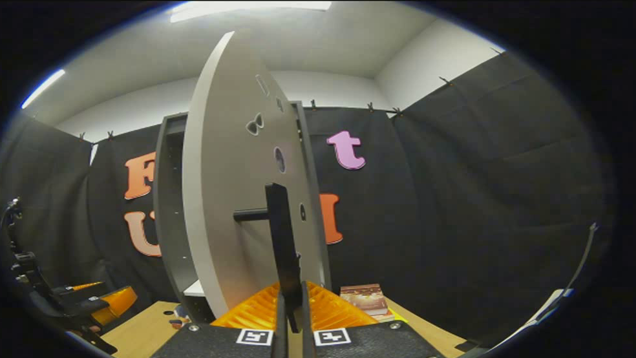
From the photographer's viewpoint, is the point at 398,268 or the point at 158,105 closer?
the point at 398,268

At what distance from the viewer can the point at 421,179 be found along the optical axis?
3.635ft

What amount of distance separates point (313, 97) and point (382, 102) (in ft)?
2.305

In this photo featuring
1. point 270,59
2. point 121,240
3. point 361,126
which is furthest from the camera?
point 270,59

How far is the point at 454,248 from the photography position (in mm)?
878

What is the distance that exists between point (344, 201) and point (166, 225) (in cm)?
81.7

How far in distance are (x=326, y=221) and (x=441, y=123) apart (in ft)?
2.864

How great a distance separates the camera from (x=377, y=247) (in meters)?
1.012

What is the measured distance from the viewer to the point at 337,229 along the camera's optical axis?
3.304 ft

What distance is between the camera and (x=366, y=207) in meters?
1.066

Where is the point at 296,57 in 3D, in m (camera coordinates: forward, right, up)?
(1.763, -0.145, 1.363)

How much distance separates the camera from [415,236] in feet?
3.485

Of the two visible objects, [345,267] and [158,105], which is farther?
[158,105]

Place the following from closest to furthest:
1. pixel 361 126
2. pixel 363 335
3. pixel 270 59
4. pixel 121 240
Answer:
pixel 363 335 → pixel 121 240 → pixel 361 126 → pixel 270 59

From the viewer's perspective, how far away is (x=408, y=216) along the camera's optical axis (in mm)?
1089

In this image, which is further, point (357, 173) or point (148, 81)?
point (148, 81)

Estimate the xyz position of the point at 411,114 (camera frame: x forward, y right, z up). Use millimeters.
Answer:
(1174, 578, 474)

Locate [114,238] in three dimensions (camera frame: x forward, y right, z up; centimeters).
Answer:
(67.7, -105.0, -28.7)

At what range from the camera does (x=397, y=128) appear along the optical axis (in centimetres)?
127.3

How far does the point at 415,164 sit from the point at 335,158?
46.7 centimetres

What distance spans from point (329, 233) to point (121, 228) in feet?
3.653

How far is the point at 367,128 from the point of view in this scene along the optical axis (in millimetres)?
1218

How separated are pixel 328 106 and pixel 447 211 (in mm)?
941
